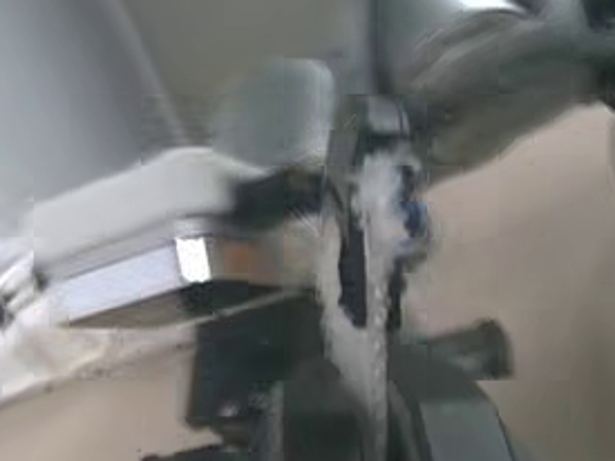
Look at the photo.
**Roughly how far is the surface at (376, 334) from the surface at (226, 215) in the actual scene?**
approximately 3.7 inches

**farther from camera: the surface at (361, 182) than the surface at (226, 215)? Reply YES or NO.**
NO

**How far away does the surface at (146, 224) sit from the point where this was shot?**
approximately 6.7 inches

**Of the surface at (251, 224) and the surface at (376, 334), which is a longer way from the camera?**
the surface at (251, 224)

